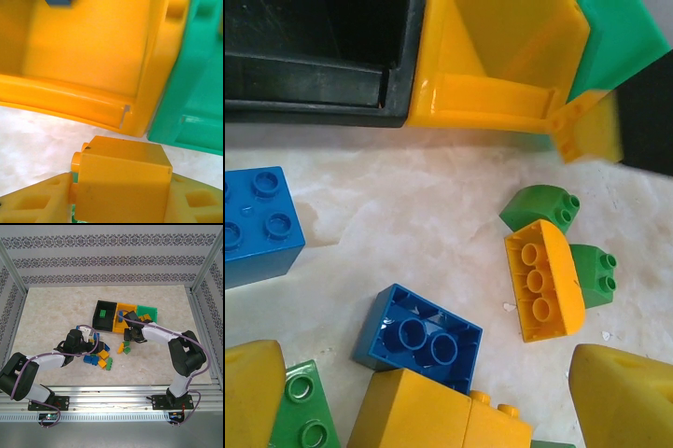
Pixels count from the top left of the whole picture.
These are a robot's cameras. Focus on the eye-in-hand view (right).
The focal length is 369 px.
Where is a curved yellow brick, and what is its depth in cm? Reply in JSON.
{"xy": [542, 294], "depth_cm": 20.4}
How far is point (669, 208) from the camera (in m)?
0.358
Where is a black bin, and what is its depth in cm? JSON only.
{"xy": [272, 57], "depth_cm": 14.2}
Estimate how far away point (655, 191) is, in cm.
35.8
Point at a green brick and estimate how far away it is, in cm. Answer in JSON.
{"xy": [595, 275], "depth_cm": 21.5}
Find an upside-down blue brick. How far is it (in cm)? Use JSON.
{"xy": [421, 336], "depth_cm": 15.5}
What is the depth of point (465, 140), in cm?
24.8
